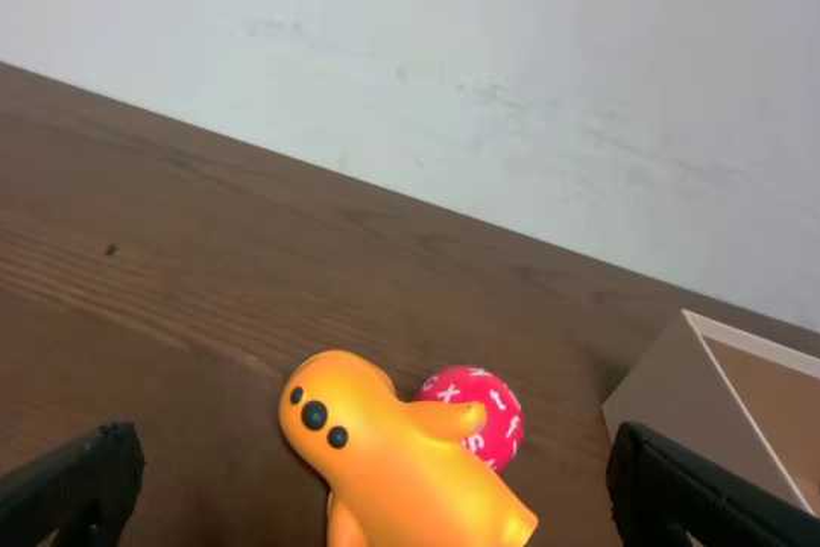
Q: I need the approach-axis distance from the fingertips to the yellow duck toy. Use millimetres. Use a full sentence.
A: The yellow duck toy lies ahead of the gripper tips, along the gripper axis, by 81 millimeters.
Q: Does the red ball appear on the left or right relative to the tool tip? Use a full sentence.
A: Measured against the claw, the red ball lies right.
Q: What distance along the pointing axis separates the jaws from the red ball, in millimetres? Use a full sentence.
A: Ignoring sideways offset, the red ball is ahead of the fingertips along the approach axis by 150 millimeters.
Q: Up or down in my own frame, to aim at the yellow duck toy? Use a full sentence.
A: As shown by the wrist cam, the gripper reaches the yellow duck toy in aim by moving down.
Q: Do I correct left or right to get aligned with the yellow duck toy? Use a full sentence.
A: From the hand's current position, the yellow duck toy is to the right.
